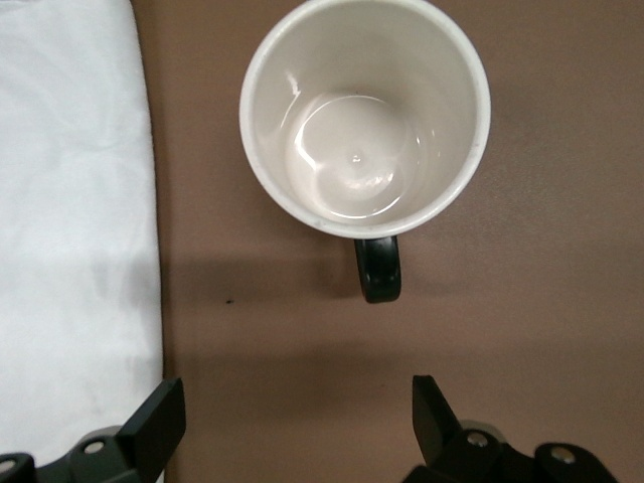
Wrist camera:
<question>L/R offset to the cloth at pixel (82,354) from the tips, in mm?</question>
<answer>Left: 137 mm.</answer>
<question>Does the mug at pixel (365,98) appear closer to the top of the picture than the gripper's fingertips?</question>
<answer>Yes.</answer>
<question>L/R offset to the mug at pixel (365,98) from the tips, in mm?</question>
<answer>Right: 36 mm.</answer>
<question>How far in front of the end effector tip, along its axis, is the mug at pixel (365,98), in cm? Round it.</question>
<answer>8 cm.</answer>
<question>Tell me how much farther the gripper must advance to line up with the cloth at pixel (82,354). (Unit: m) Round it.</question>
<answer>0.07 m.</answer>
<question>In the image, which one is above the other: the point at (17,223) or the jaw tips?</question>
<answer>The point at (17,223).</answer>
